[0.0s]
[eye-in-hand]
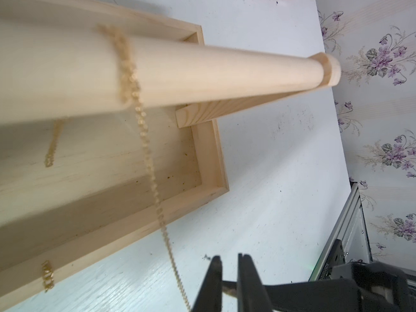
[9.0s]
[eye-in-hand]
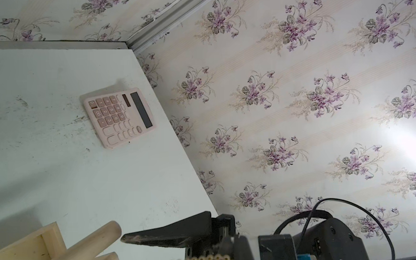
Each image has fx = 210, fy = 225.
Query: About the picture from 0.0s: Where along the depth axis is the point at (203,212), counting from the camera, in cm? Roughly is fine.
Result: 24
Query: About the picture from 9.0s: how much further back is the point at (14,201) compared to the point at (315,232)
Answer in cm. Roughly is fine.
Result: 17
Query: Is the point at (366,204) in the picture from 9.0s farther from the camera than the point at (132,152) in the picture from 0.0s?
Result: yes
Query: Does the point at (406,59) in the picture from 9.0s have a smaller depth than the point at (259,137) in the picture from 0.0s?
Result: no
